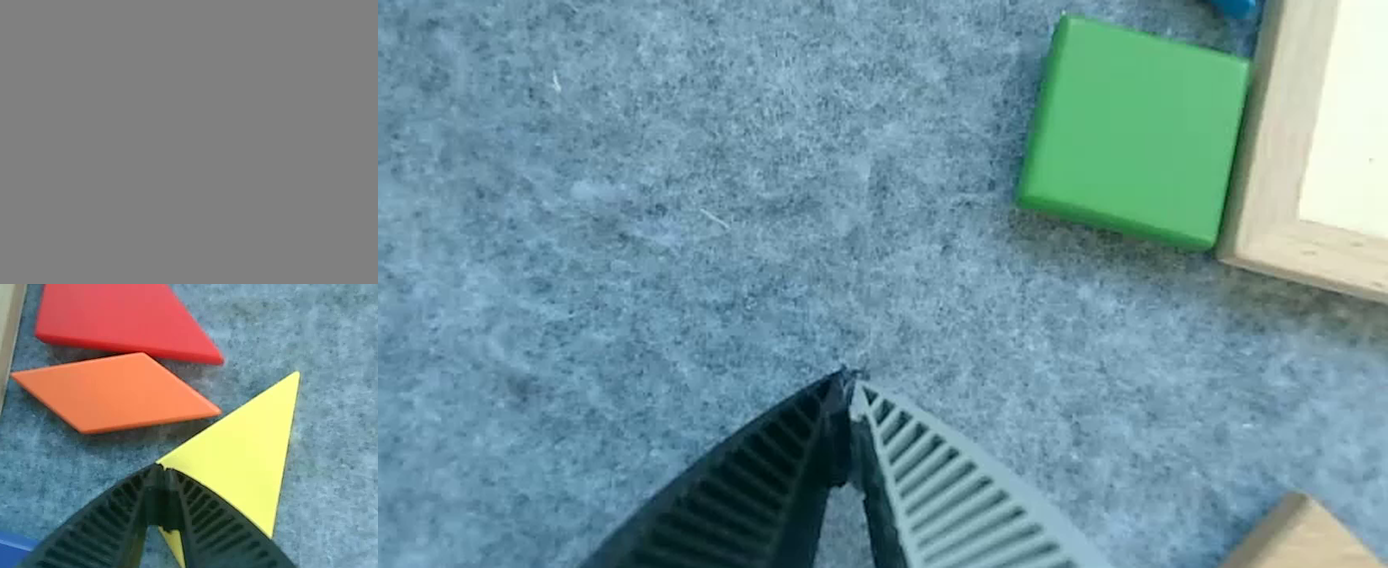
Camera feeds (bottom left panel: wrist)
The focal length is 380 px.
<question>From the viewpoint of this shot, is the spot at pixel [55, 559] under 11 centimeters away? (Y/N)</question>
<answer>Y</answer>
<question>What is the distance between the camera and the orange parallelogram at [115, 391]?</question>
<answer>13.0 centimeters</answer>
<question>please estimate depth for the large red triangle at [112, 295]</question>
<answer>13.2 centimeters</answer>
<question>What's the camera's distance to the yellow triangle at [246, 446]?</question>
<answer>12.8 centimeters</answer>
